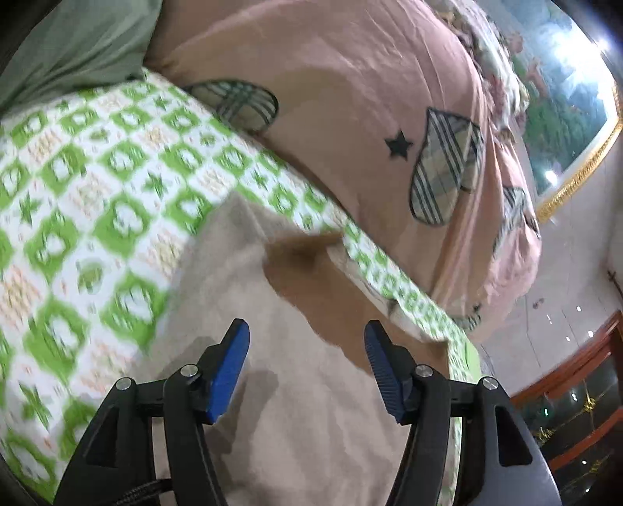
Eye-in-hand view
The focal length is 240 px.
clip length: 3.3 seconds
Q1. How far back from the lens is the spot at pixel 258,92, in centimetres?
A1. 25 cm.

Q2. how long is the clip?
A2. the clip is 3.3 seconds long.

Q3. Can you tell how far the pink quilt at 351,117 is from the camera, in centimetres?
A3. I'd say 26 cm.

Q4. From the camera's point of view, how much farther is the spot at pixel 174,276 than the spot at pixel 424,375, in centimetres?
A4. About 9 cm.

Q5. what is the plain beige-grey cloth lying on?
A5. the green and white patterned sheet

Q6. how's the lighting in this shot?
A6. bright, with some glare at upper right

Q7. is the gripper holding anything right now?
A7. no, its blue-tipped jaws are open and not gripping anything.

